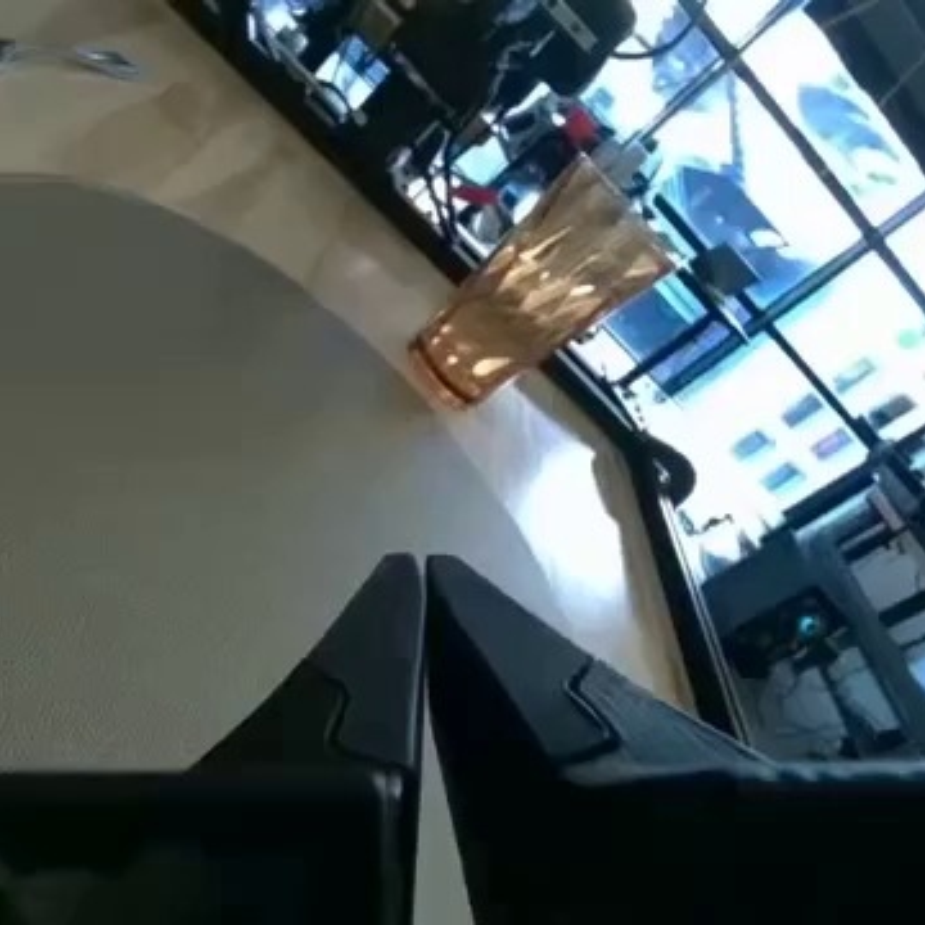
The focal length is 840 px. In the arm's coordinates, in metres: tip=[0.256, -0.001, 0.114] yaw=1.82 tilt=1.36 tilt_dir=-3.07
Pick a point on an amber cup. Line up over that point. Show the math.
Amber cup: at (584, 255)
Going straight down, the gripper lands: below the image
Offset right in the image ≈ 0.158 m
Offset up in the image ≈ 0.373 m
Image right, in the arm's axes = (cos(yaw), sin(yaw)) = (cos(1.82), sin(1.82)) = (-0.247, 0.969)
Image up, in the arm's axes = (-sin(yaw), cos(yaw)) = (-0.969, -0.247)
Move = offset right × image right + offset up × image up = 0.158 × (-0.247, 0.969) + 0.373 × (-0.969, -0.247) = (-0.400, 0.061) m
New position = tip + move = (0.256, -0.001) + (-0.400, 0.061) = (-0.144, 0.060) m
Length of the move = √((-0.400)² + 0.061²) = 0.405 m
Already lined up (within 0.02 m)? 0.405 ≥ 0.02, so no
